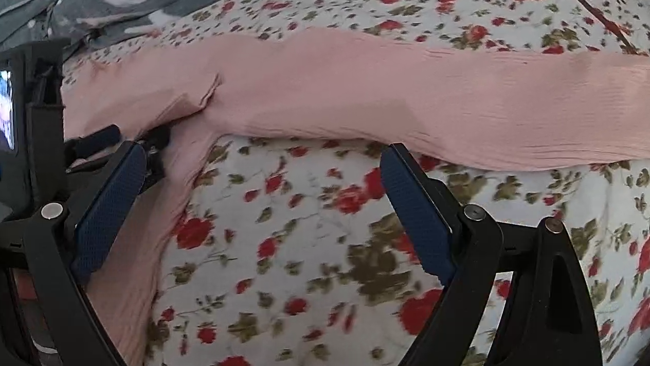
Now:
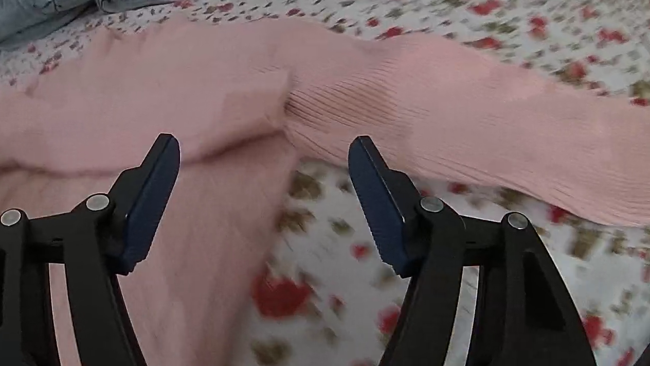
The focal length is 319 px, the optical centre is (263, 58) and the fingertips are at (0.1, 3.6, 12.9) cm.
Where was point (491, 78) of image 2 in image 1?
[375, 54]
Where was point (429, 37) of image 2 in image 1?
[329, 31]
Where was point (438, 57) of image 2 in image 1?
[330, 46]
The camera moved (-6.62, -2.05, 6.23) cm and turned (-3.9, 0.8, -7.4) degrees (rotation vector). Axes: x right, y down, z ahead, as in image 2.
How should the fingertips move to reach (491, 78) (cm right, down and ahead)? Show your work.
Match in image 1: (375, 54)
Lens distortion: too large to triangulate
Depth ≈ 16.9 cm
Right of the camera ≈ 15.0 cm
Down from the camera ≈ 1.3 cm
From the fingertips = (right, down, depth) - fingertips = (15.0, 1.3, 16.9) - (0.1, 3.6, 12.9) = (14.9, -2.3, 4.0) cm
If I closed now, would that point be between the fingertips? no
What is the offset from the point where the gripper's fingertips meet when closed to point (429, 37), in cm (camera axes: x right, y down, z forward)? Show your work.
Match in image 1: (329, 31)
Lens distortion: too large to triangulate
Depth ≈ 19.7 cm
Right of the camera ≈ 11.4 cm
Down from the camera ≈ -1.4 cm
From the fingertips = (right, down, depth) - fingertips = (11.4, -1.4, 19.7) - (0.1, 3.6, 12.9) = (11.3, -5.0, 6.8) cm
If I closed now, would that point be between the fingertips? no
